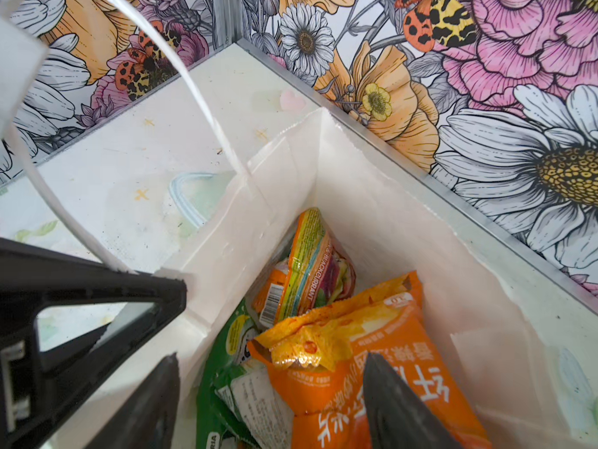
Q1. If the arm on the image's right takes whichever of the two is further right, which does it take, the green packet @ (218,424) or the orange packet @ (313,350)?
A1. the orange packet

Q2. Suppose the image were accidentally flipped horizontally. Would the orange packet @ (313,350) then show up to the left or right of the green packet @ (218,424)?
A2. left

Q3. In pixel coordinates with the origin at the top-left and y increasing downward, which has the smaller y value: the orange packet @ (313,350) or the green packet @ (218,424)?
A3. the orange packet

